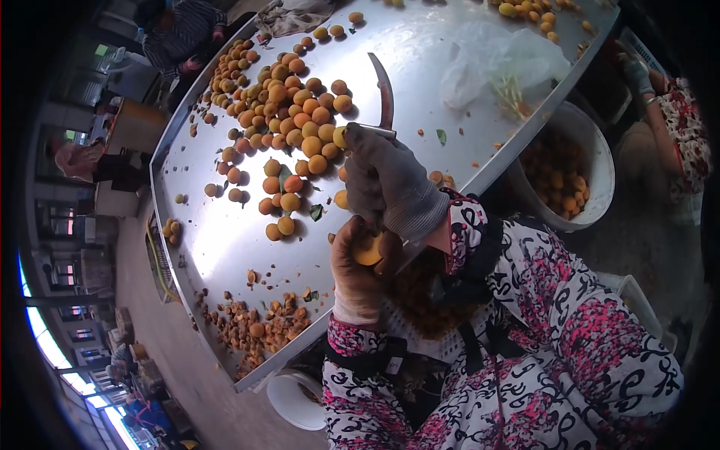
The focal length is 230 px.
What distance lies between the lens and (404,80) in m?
0.39

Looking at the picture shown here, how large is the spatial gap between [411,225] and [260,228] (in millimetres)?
390

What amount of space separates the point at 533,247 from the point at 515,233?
0.03 metres

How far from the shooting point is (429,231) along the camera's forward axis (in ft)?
0.69

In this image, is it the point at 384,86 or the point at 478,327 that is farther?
the point at 478,327

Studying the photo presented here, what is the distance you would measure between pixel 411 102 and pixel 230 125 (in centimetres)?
53.3

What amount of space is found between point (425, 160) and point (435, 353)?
52.2cm

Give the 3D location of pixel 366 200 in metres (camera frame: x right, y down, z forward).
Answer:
(-0.004, -0.028, 0.220)

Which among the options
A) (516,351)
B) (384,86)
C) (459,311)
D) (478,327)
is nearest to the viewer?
(384,86)

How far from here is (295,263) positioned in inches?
17.74

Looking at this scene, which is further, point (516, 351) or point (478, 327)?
point (478, 327)

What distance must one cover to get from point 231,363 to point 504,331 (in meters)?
0.69

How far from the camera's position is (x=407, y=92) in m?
0.39

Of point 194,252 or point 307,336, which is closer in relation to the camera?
point 307,336

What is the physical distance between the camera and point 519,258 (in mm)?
190

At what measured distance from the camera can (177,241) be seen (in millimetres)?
604

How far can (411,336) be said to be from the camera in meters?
0.62

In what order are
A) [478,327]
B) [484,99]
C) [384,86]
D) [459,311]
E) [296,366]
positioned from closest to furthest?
[384,86] < [484,99] < [478,327] < [459,311] < [296,366]

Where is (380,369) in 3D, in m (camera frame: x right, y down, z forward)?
(0.016, 0.205, 0.294)

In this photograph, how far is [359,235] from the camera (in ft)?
0.86

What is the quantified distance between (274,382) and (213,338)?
0.953 feet

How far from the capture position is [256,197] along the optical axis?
1.644ft

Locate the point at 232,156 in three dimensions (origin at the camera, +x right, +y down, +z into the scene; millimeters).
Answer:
(-359, -193, 504)
